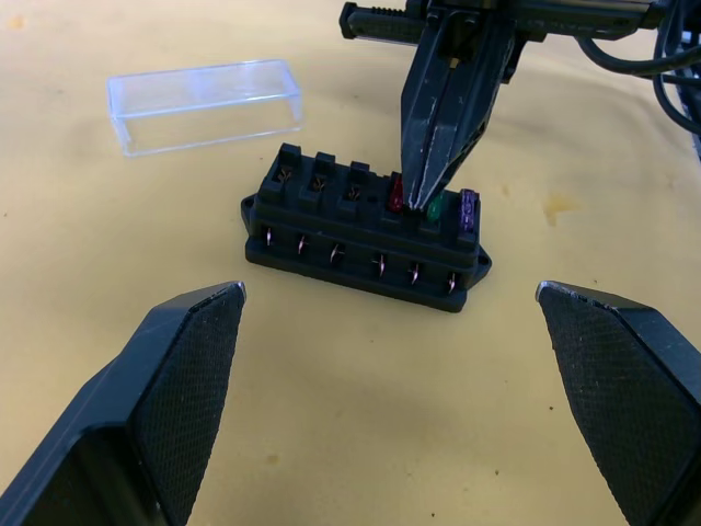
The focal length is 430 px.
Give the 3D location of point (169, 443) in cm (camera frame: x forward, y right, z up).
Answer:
(6.5, -2.7, -2.8)

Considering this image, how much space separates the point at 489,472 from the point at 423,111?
0.129 metres

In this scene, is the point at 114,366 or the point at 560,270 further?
the point at 560,270

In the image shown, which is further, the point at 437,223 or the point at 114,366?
the point at 437,223

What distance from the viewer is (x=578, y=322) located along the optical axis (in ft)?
0.286

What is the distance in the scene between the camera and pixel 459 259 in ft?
0.561

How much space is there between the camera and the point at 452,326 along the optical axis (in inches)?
7.27

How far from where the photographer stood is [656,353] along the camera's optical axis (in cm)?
6.6

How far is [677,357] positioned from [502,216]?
0.165 meters

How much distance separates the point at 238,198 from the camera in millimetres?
210

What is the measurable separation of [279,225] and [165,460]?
12.5 cm

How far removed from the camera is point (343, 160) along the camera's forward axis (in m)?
0.228

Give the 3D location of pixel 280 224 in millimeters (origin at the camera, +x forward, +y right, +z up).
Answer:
(180, -29, 15)

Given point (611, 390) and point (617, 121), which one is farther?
point (617, 121)

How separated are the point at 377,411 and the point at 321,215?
0.079 m

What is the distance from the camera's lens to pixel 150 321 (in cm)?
7.3

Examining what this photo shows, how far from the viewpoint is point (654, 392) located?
0.065 m

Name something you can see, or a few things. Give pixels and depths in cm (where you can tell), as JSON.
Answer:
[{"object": "purple fuse", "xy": [469, 204], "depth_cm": 17.7}, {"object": "red fuse", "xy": [398, 194], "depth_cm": 17.4}, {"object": "green fuse", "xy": [436, 208], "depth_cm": 17.2}, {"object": "clear cover", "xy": [204, 104]}]
